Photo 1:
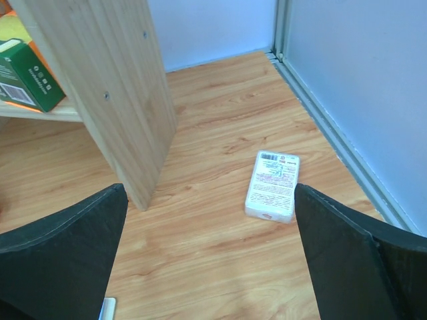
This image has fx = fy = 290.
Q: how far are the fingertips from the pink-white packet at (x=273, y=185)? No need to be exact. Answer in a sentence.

The distance separating the pink-white packet at (x=273, y=185) from the fingertips is 12 inches.

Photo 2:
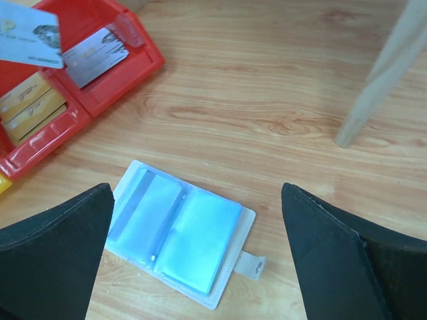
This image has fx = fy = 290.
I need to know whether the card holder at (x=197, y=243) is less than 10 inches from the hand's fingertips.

yes

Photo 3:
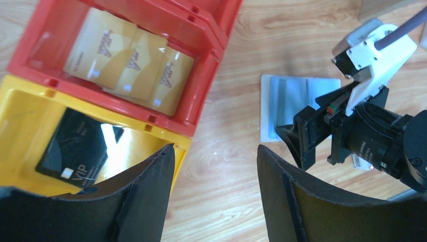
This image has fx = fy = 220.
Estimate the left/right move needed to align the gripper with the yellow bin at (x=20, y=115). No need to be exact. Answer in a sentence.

For the fingers to line up with the yellow bin at (x=20, y=115), the hand should shift 7 inches to the left.

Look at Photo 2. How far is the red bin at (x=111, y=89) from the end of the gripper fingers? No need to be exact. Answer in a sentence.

The red bin at (x=111, y=89) is located 10 inches from the end effector's fingertips.

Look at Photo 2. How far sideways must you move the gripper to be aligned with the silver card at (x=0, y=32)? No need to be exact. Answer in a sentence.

Measured sideways from the fingers, the position of the silver card at (x=0, y=32) is 6 inches to the left.

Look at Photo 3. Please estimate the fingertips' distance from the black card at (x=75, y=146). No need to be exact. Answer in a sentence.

The distance separating the black card at (x=75, y=146) from the fingertips is 8 inches.

